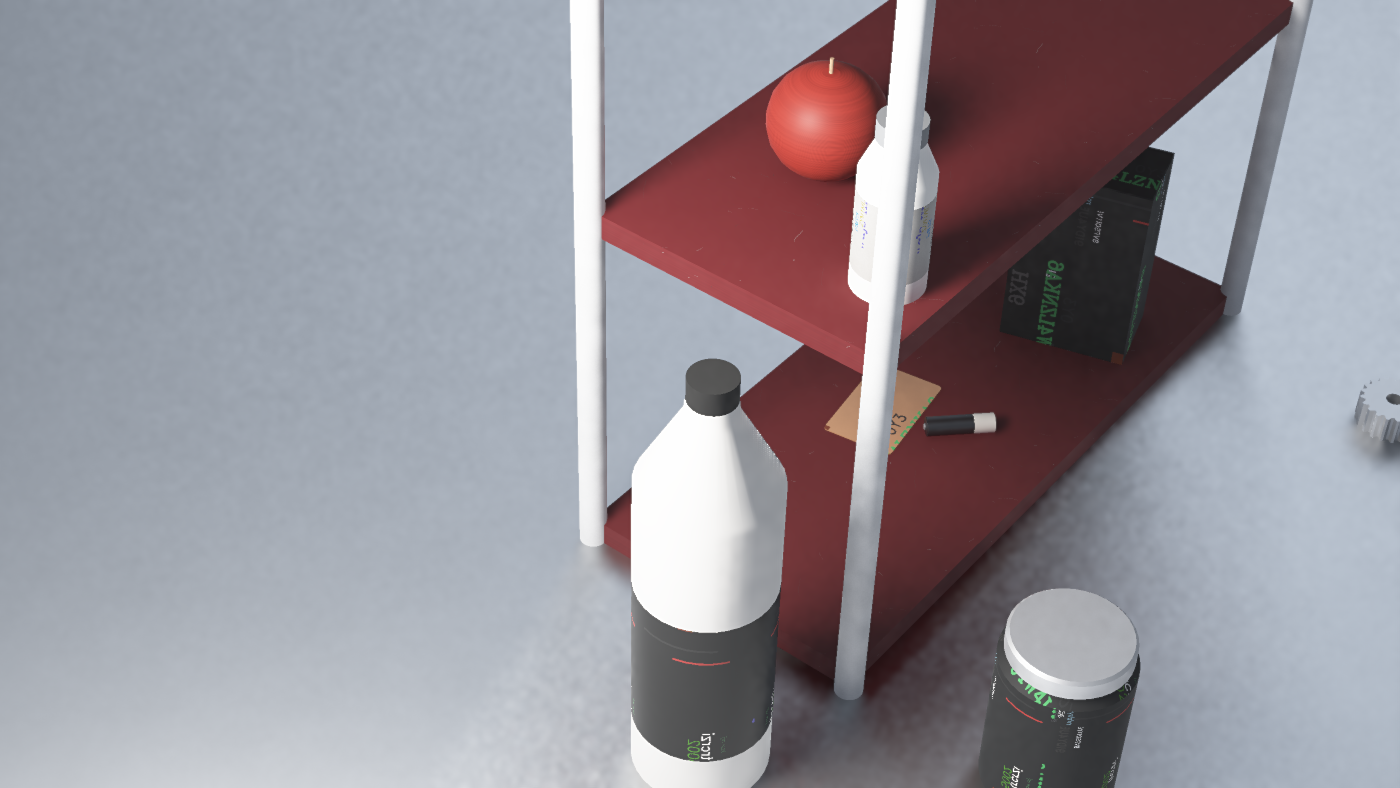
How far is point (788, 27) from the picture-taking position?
2067 mm

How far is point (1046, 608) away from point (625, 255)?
1.910ft

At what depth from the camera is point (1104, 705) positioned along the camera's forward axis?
1318 millimetres

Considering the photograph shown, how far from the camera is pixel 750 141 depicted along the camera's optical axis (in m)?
1.443

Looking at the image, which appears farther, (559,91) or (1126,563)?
(559,91)

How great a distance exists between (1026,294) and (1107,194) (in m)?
0.116

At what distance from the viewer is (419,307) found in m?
1.754

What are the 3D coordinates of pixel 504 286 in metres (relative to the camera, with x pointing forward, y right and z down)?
(1.775, -0.153, -0.084)

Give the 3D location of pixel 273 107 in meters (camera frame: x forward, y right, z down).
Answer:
(1.953, -0.368, -0.247)

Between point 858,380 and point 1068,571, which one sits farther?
point 858,380

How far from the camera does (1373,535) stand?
5.212 ft

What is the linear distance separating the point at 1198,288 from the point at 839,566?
1.397 ft

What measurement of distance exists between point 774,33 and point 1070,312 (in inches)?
19.96

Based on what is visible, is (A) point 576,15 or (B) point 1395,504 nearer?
(A) point 576,15

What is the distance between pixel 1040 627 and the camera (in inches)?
52.63

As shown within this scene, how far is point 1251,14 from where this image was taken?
1571 mm

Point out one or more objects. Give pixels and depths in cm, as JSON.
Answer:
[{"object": "jar", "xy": [1060, 693], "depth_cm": 131.1}, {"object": "battery", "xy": [959, 424], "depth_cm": 162.2}]

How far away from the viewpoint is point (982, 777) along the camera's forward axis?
1406 mm
